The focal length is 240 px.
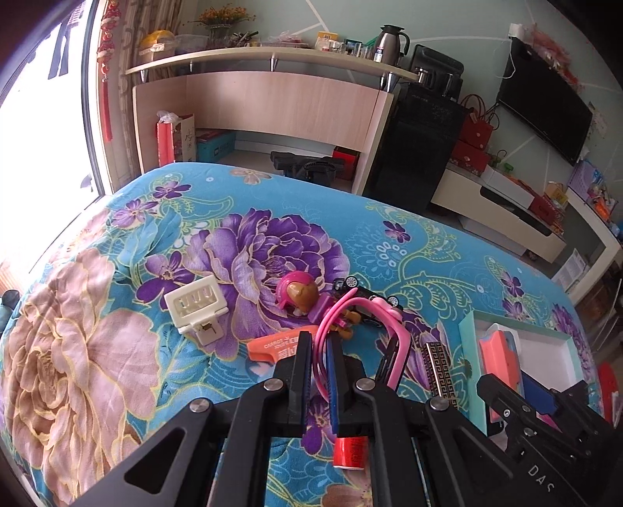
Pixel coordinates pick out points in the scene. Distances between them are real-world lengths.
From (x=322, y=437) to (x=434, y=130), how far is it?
1.251 metres

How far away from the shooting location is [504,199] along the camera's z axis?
3.501 feet

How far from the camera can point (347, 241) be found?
30.6cm

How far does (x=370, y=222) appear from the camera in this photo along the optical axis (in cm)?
34.1

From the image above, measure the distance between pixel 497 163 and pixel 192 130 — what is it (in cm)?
195.2

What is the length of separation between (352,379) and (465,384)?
0.198 meters

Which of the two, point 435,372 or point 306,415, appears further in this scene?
point 435,372

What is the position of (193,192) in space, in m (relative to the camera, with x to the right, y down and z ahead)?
(-0.193, -0.130, 0.327)

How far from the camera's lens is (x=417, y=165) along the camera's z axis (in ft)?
3.485

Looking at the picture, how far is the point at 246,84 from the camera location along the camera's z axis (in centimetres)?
100.4

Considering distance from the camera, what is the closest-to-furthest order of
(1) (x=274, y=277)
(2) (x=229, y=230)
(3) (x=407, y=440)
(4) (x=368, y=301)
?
(3) (x=407, y=440), (4) (x=368, y=301), (1) (x=274, y=277), (2) (x=229, y=230)

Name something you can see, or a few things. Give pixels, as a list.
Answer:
- pink rubber watch band (402, 336)

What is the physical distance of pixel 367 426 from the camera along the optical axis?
65mm

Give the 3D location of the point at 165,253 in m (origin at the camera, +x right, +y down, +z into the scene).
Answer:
(-0.171, -0.024, 0.232)

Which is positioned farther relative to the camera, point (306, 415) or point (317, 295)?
point (317, 295)

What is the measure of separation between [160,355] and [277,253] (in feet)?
0.551

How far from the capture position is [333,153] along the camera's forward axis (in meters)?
1.306

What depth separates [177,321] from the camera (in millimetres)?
171
